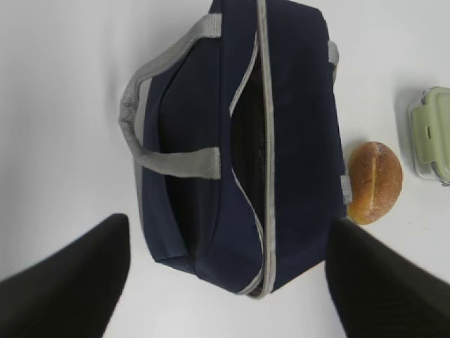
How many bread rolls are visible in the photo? One bread roll.
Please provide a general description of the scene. A dark navy bag with a grey handle and a partly open zip lies on a white surface. To its right are a browned bread roll and a pale green container that is partly out of view. Two dark, blurred gripper fingers appear at the lower left and lower right.
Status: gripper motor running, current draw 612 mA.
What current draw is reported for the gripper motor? The reported current draw of the gripper motor is 612 mA.
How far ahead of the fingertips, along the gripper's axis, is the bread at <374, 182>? 300 mm
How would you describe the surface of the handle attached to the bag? The handle has a mottled grey, woven fabric texture.
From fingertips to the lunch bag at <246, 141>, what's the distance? 159 mm
